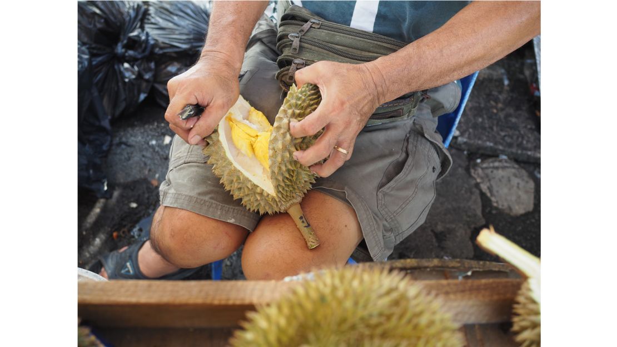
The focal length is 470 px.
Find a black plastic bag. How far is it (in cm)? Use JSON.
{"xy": [90, 129], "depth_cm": 125.5}
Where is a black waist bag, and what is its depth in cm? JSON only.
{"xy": [339, 48], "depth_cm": 85.6}
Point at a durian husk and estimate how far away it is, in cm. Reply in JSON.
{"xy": [352, 313], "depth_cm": 42.5}
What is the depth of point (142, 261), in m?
1.019
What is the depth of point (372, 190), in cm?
84.3
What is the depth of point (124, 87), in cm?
130.7
